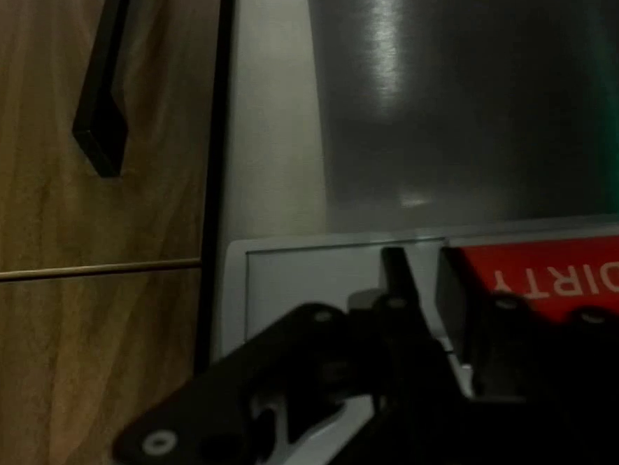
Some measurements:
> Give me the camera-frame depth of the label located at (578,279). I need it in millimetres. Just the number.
191
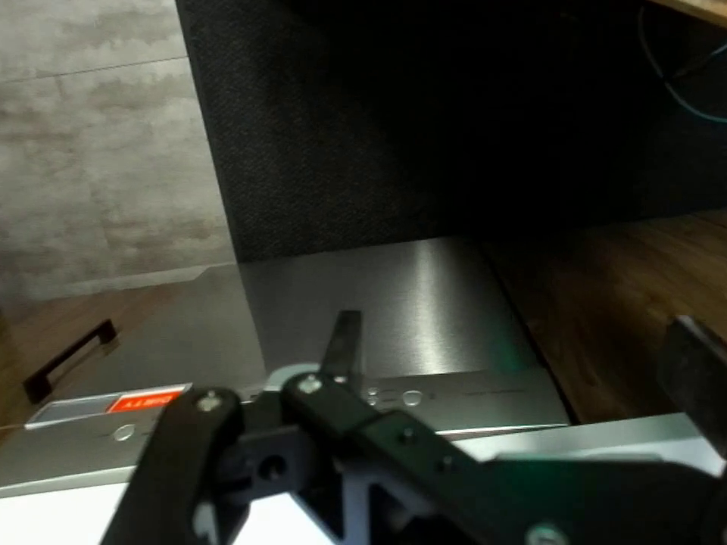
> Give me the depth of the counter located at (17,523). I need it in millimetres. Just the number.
508
